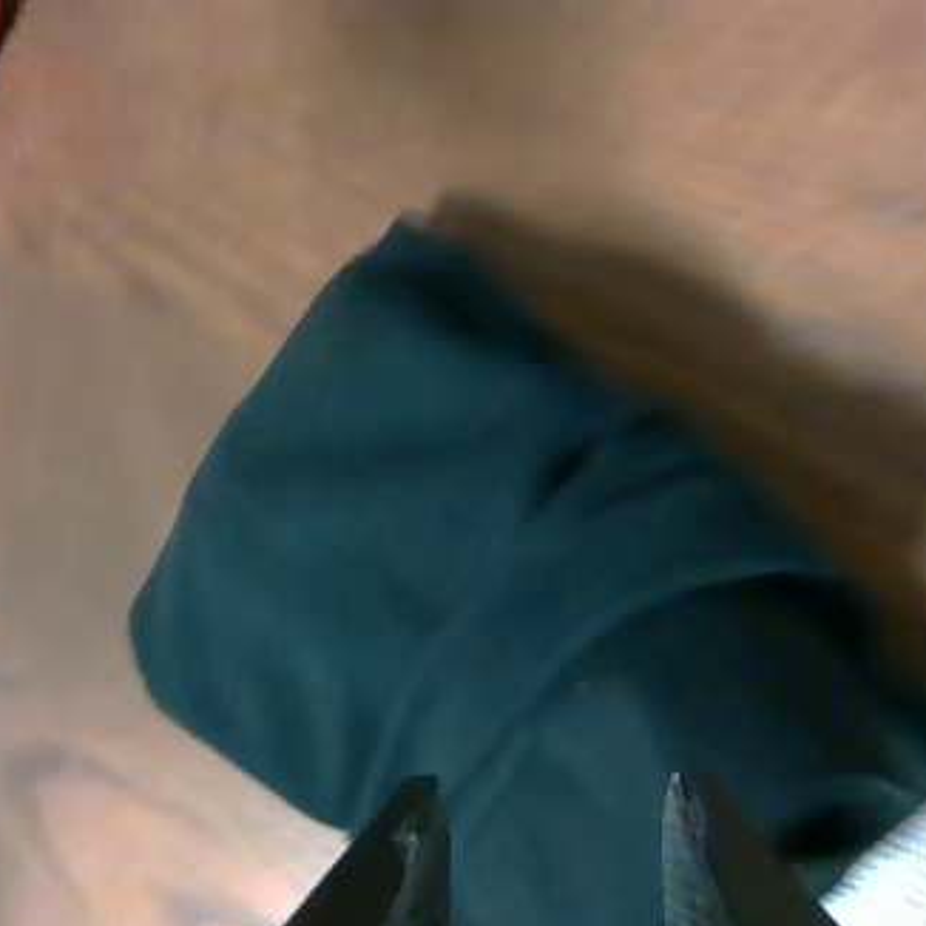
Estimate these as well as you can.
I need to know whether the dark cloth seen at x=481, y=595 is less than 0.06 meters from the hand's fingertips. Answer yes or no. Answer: no
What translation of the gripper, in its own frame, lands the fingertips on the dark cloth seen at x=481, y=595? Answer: left: 0.016 meters, down: 0.033 meters, forward: 0.110 meters
